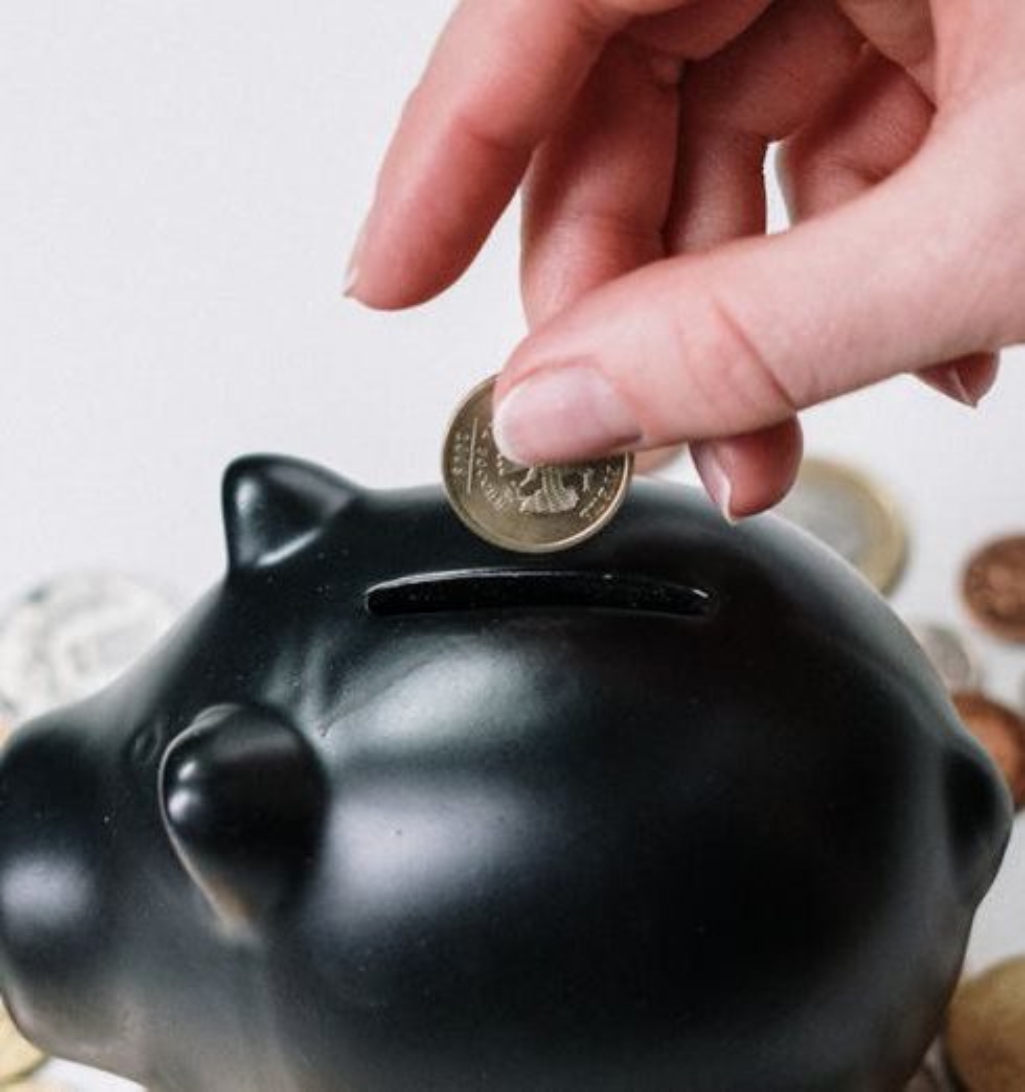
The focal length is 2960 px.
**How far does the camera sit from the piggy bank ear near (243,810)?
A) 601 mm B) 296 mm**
B

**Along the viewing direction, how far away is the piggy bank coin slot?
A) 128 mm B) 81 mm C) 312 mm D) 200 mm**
C

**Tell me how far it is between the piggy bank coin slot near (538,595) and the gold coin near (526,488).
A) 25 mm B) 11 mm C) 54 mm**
B

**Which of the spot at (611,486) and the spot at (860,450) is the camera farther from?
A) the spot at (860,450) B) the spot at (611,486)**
A

